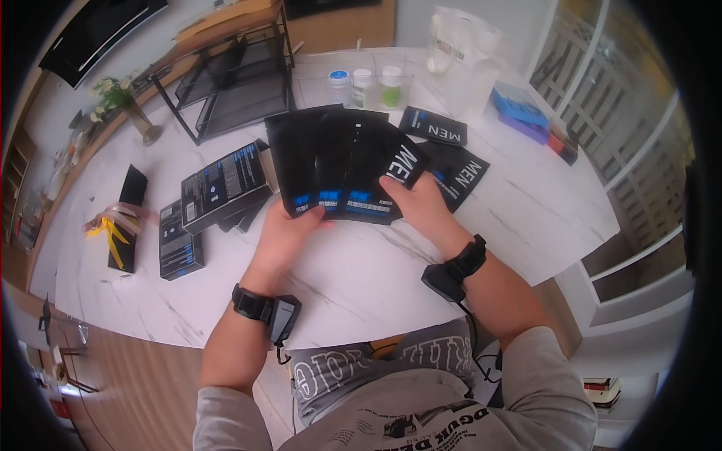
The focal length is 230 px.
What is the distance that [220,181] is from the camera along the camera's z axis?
342 mm

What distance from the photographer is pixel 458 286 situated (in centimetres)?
29.4

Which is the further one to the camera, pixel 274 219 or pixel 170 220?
pixel 170 220

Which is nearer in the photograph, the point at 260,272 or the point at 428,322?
the point at 260,272

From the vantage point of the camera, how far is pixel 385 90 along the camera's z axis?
1.520 ft

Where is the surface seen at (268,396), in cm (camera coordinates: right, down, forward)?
(-44.6, 99.1, 94.9)

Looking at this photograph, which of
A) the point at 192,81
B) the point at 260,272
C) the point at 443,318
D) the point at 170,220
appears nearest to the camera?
the point at 260,272

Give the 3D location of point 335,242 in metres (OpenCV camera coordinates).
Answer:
(-0.022, 0.038, 0.383)

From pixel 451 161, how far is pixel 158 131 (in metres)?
0.937

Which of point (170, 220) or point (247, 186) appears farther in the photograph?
point (170, 220)

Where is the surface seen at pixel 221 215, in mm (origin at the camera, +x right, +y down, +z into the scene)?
(-207, -6, 335)

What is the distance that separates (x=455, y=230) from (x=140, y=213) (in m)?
0.742

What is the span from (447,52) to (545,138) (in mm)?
391

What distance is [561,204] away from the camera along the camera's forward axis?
40.1 centimetres

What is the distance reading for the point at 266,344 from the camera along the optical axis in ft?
0.980

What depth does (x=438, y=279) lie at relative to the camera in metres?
0.295

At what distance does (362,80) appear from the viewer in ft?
1.467

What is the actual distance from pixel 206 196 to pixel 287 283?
200 millimetres

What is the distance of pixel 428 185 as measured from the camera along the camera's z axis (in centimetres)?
29.6

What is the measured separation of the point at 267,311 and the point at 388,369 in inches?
14.22

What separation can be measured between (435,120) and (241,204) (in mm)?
468

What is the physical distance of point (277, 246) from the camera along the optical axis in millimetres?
291

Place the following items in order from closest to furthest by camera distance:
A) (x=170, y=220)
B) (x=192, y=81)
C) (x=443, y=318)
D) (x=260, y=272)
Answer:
(x=260, y=272)
(x=443, y=318)
(x=170, y=220)
(x=192, y=81)
